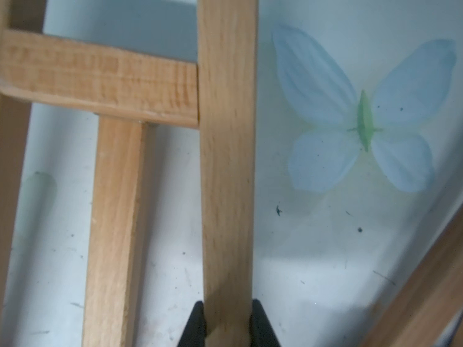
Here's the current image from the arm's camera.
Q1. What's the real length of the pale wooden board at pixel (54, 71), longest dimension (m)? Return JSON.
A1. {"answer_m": 0.067}

